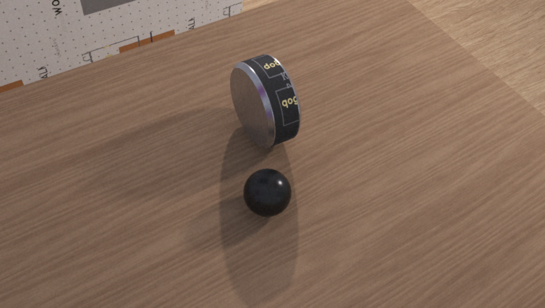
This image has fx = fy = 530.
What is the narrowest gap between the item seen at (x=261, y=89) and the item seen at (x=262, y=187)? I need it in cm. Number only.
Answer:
2.7
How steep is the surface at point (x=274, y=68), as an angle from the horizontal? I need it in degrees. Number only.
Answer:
3
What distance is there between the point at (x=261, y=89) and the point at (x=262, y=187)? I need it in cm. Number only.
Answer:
8.6
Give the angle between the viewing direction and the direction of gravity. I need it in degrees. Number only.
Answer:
38
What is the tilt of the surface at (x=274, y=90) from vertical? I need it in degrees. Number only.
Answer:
59
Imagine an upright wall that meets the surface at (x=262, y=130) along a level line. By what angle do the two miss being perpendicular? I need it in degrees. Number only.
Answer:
90
